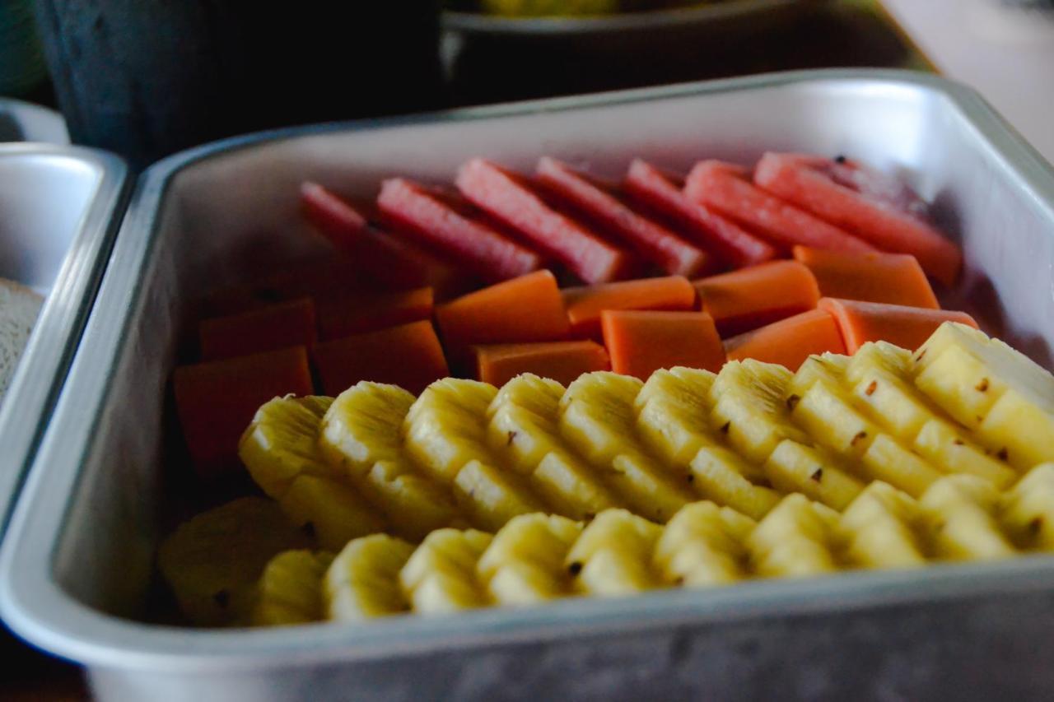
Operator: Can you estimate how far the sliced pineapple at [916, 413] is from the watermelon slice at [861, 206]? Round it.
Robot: Close to 0.23 m.
